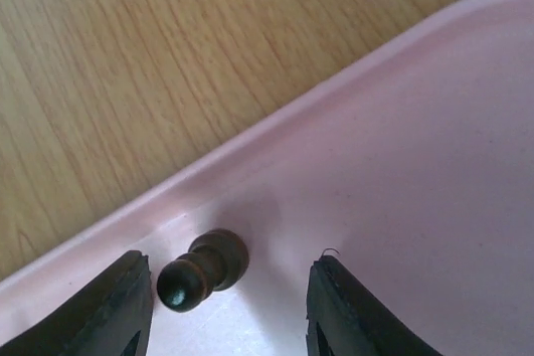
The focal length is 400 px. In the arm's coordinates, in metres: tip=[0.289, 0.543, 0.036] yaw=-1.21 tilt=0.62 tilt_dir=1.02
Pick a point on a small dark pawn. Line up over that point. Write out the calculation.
Small dark pawn: pixel (213, 264)
Spot straight below the gripper: (233, 275)
Error right in the picture ~ -0.005 m
Error up in the picture ~ 0.003 m
Picture right, in the arm's axes = (cos(yaw), sin(yaw)) = (cos(-1.21), sin(-1.21)) = (0.353, -0.936)
Picture up, in the arm's axes = (-sin(yaw), cos(yaw)) = (0.936, 0.353)
Move = error right * picture right + error up * picture up = -0.005 * (0.353, -0.936) + 0.003 * (0.936, 0.353) = (0.001, 0.006) m
Goal = tip + move = (0.289, 0.543) + (0.001, 0.006) = (0.290, 0.549) m
Distance to move = sqrt(0.001**2 + 0.006**2) = 0.006 m
Lined up before the move (within 0.02 m)? 0.006 < 0.02, so yes
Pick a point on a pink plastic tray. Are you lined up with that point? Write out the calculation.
Pink plastic tray: pixel (407, 164)
Spot straight below the gripper: (233, 275)
Error right in the picture ~ 0.038 m
Error up in the picture ~ 0.027 m
Picture right, in the arm's axes = (cos(yaw), sin(yaw)) = (cos(-1.21), sin(-1.21)) = (0.353, -0.936)
Picture up, in the arm's axes = (-sin(yaw), cos(yaw)) = (0.936, 0.353)
Move = error right * picture right + error up * picture up = 0.038 * (0.353, -0.936) + 0.027 * (0.936, 0.353) = (0.039, -0.026) m
Goal = tip + move = (0.289, 0.543) + (0.039, -0.026) = (0.328, 0.517) m
Distance to move = sqrt(0.039**2 + (-0.026)**2) = 0.047 m
Lined up (within 0.02 m)? 0.047 >= 0.02, so no
